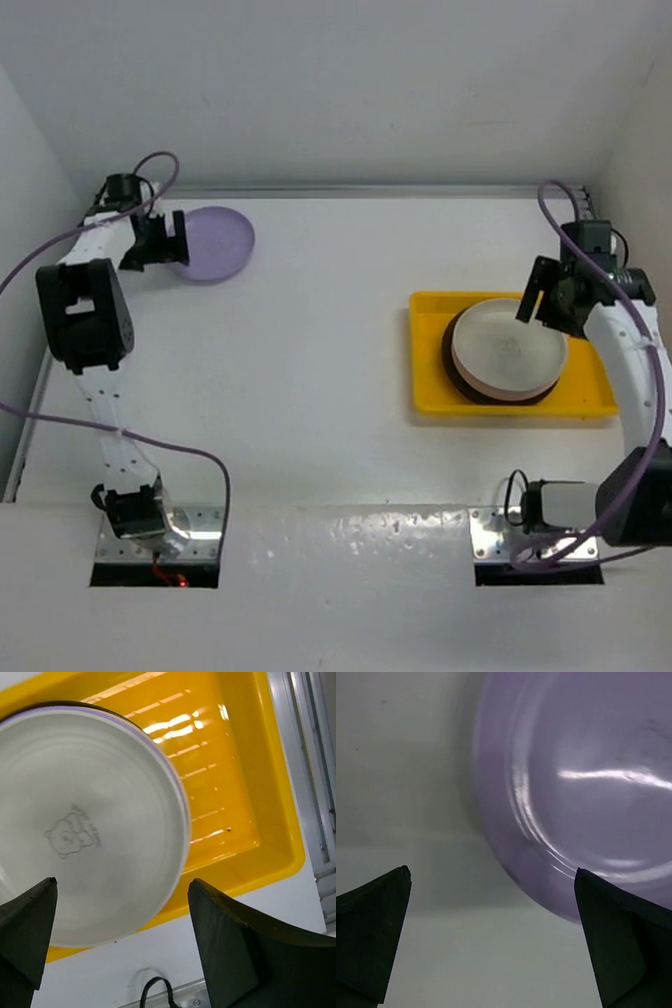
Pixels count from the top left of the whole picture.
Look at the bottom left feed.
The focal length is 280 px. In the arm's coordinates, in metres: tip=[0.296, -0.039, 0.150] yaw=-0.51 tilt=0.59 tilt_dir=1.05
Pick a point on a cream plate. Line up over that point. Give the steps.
Cream plate: at (66, 819)
Where the gripper would land: (123, 841)
Error right in the picture ≈ -0.047 m
Error up in the picture ≈ 0.019 m
Picture right, in the arm's axes = (cos(yaw), sin(yaw)) = (cos(-0.51), sin(-0.51)) = (0.873, -0.488)
Picture up, in the arm's axes = (-sin(yaw), cos(yaw)) = (0.488, 0.873)
Move = error right × picture right + error up × picture up = -0.047 × (0.873, -0.488) + 0.019 × (0.488, 0.873) = (-0.032, 0.040) m
Target = tip + move = (0.296, -0.039) + (-0.032, 0.040) = (0.264, 0.001) m
Length of the move = √((-0.032)² + 0.040²) = 0.051 m
Lined up before the move (within 0.02 m)? 0.051 ≥ 0.02, so no
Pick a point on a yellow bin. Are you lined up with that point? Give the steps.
Yellow bin: at (248, 777)
Where the gripper would land: (123, 841)
Error right in the picture ≈ 0.132 m
Error up in the picture ≈ 0.051 m
Picture right, in the arm's axes = (cos(yaw), sin(yaw)) = (cos(-0.51), sin(-0.51)) = (0.873, -0.488)
Picture up, in the arm's axes = (-sin(yaw), cos(yaw)) = (0.488, 0.873)
Move = error right × picture right + error up × picture up = 0.132 × (0.873, -0.488) + 0.051 × (0.488, 0.873) = (0.140, -0.020) m
Target = tip + move = (0.296, -0.039) + (0.140, -0.020) = (0.436, -0.059) m
Length of the move = √(0.140² + (-0.020)²) = 0.141 m
Lined up (within 0.02 m)? 0.141 ≥ 0.02, so no
